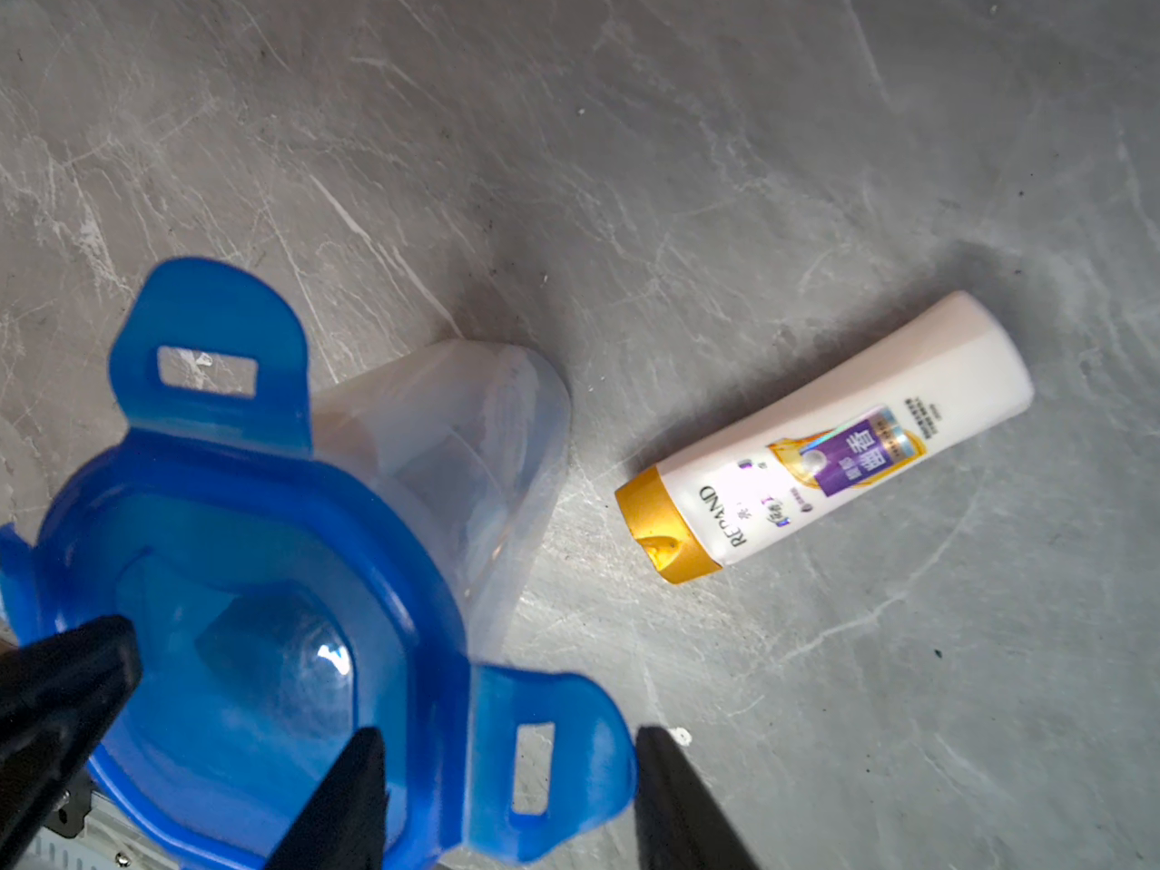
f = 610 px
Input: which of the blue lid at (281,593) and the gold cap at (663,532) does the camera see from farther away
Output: gold cap
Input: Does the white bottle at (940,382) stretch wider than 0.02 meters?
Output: Yep.
